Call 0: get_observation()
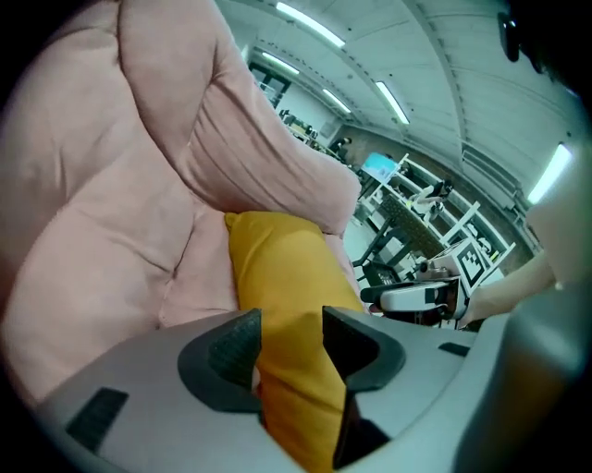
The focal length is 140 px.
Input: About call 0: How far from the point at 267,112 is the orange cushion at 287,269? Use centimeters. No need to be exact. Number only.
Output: 24
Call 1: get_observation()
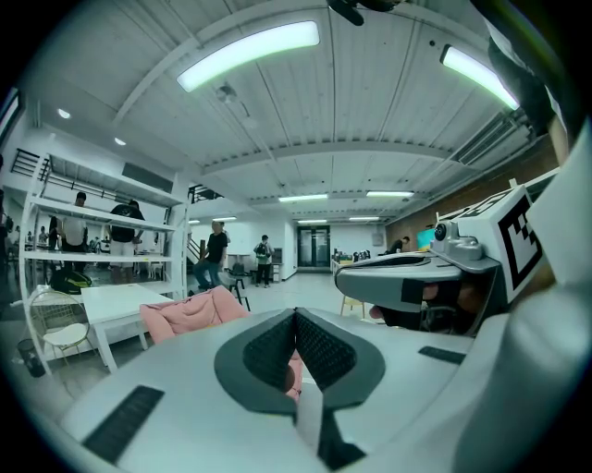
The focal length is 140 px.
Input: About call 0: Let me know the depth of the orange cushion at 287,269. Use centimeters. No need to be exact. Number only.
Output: 15
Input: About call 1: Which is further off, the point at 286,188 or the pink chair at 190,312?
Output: point at 286,188
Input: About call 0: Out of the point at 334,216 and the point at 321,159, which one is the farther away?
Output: point at 334,216
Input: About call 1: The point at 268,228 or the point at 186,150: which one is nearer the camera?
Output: point at 186,150
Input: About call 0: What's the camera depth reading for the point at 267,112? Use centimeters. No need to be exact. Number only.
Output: 18
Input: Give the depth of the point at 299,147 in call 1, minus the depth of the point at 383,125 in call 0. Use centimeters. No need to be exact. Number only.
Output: -137
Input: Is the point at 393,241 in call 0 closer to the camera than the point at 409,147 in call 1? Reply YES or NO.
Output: YES
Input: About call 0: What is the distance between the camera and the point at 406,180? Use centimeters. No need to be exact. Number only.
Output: 259
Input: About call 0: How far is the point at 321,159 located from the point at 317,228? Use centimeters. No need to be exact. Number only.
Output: 13
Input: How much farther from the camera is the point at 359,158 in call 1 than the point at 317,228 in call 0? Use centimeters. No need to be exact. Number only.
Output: 212
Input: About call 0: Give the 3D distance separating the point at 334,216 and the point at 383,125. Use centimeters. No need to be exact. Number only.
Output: 570
